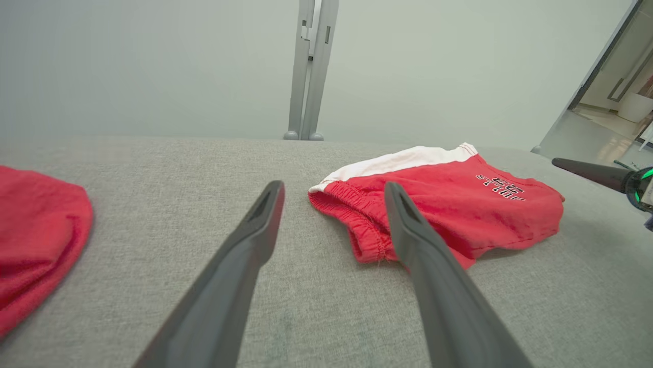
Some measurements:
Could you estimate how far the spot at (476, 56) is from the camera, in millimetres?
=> 681 millimetres
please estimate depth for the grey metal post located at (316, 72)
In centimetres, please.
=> 60.1 centimetres
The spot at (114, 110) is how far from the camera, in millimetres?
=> 540 millimetres
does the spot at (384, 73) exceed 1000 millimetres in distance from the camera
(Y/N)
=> N
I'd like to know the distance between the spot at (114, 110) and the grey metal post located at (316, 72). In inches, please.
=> 18.3 inches
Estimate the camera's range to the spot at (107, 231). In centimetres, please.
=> 18.2 centimetres
